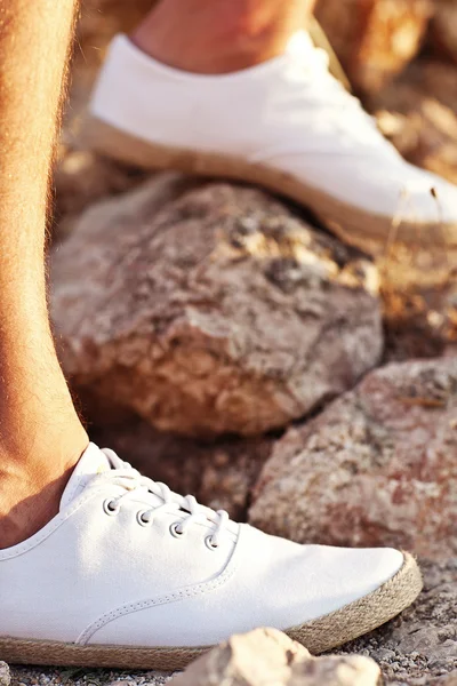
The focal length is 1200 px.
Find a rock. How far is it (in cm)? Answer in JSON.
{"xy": [210, 308], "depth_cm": 85.2}
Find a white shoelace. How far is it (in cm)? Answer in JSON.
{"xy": [167, 499], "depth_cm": 66.6}
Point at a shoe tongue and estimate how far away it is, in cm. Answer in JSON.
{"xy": [85, 473], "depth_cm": 64.7}
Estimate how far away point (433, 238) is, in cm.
89.5
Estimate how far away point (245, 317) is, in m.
0.848
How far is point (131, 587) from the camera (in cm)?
63.4
